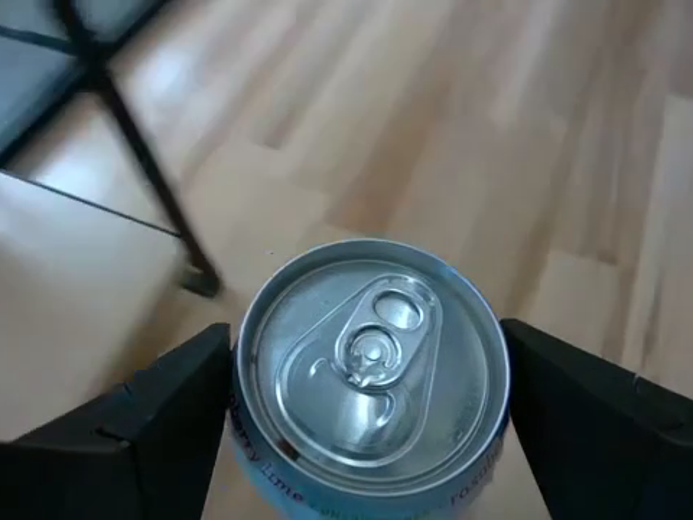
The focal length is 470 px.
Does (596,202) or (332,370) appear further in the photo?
(596,202)

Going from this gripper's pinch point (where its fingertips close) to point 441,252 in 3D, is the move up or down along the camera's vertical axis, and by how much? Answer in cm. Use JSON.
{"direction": "up", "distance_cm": 2.4}

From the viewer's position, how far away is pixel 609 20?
36.3 cm

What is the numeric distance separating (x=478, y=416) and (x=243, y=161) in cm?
26.5

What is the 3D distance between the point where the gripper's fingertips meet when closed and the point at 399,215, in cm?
18.1

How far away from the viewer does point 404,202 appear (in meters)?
0.29

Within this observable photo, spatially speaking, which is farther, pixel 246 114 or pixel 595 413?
pixel 246 114

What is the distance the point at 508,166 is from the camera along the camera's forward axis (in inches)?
11.68

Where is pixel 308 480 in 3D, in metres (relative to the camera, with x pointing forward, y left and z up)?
(0.081, 0.007, -0.038)

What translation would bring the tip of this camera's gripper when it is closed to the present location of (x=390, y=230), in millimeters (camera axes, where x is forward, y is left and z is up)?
(168, -21, 37)

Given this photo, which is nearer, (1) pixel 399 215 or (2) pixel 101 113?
(1) pixel 399 215

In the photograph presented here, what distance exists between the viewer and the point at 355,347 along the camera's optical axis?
9.4 centimetres

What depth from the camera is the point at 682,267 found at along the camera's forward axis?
252mm

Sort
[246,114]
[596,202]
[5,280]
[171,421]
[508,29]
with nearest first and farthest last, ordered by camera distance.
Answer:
[171,421]
[5,280]
[596,202]
[246,114]
[508,29]

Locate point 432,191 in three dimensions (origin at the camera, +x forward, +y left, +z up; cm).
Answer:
(29.1, -5.2, 4.2)

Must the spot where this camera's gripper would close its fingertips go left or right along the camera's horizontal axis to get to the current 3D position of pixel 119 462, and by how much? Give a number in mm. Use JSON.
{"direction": "left", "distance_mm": 31}

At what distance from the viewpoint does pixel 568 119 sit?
1.030ft

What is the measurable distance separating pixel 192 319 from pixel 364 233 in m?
0.11

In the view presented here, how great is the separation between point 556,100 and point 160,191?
0.27 metres

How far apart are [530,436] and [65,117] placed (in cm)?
39.6

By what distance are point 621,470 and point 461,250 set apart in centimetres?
20.6

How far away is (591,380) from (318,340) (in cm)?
4.9

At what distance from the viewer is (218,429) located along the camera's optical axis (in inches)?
3.49

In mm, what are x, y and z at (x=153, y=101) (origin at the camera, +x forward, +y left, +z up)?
(357, 150, 123)

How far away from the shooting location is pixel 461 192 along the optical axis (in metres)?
0.29

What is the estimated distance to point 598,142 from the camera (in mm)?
302

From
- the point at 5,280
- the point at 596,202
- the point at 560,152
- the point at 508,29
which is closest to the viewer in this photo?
the point at 5,280
